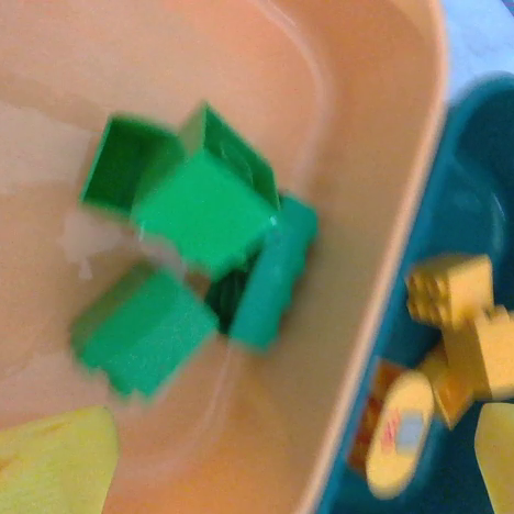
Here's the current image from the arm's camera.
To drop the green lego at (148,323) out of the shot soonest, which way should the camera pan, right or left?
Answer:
Right.
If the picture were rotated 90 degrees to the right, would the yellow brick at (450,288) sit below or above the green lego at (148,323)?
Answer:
Below.
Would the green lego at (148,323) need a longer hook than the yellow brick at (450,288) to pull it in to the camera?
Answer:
No.
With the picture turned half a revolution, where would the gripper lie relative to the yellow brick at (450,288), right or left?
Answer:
Right.
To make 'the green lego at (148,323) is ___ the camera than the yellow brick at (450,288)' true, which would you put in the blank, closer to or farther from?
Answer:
Closer to.
